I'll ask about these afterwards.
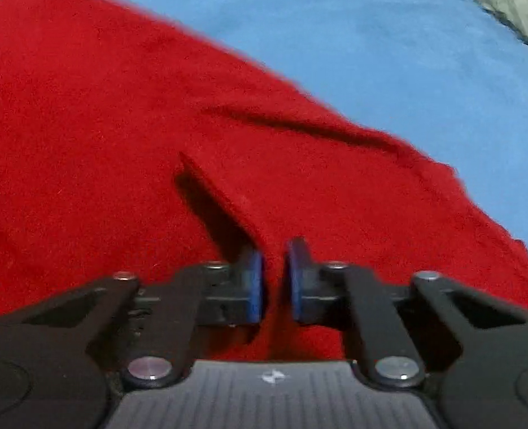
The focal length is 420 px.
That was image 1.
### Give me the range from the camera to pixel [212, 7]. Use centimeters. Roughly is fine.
33cm

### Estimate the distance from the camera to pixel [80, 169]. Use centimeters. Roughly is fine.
16cm

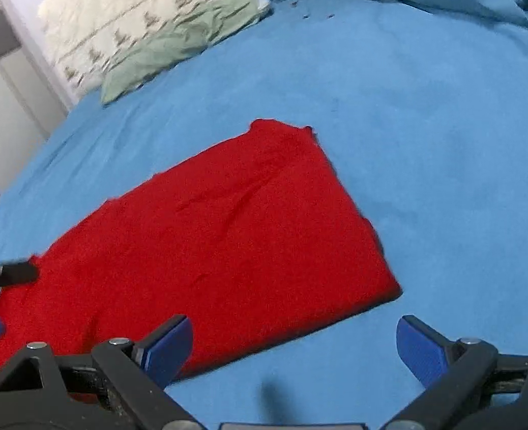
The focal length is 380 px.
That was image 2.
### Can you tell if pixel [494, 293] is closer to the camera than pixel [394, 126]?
Yes

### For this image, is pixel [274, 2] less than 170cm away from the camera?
Yes

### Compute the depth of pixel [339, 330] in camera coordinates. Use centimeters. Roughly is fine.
21cm

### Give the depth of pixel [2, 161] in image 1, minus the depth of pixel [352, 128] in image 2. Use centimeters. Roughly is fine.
-24cm

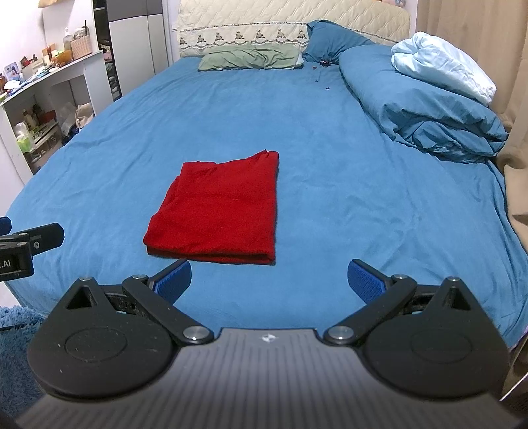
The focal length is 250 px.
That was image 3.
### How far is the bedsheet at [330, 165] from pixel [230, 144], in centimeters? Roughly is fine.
30cm

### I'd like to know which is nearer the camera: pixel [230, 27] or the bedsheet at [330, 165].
The bedsheet at [330, 165]

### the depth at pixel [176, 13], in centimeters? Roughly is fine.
145cm

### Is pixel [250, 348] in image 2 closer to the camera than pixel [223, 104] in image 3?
Yes

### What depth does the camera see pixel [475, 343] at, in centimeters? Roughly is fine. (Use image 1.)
6cm

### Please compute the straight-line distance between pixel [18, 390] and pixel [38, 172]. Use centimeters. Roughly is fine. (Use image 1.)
12cm

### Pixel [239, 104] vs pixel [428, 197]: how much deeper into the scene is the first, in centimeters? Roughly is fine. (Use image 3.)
45cm

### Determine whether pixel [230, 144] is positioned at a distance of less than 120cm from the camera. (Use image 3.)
Yes

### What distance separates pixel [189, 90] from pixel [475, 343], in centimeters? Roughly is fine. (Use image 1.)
19cm

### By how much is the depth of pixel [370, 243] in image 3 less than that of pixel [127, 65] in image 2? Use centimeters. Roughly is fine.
78cm

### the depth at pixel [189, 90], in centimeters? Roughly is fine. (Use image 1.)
21cm

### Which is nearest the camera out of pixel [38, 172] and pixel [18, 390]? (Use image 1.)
Pixel [18, 390]

